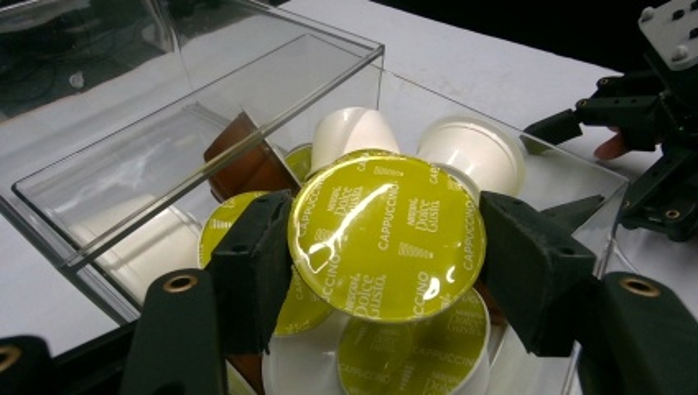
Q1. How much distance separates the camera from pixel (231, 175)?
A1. 5.7 inches

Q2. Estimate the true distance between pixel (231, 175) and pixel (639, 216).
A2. 8.4 inches

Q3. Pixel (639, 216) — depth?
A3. 7.6 inches

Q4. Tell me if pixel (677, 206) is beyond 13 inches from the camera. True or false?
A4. false

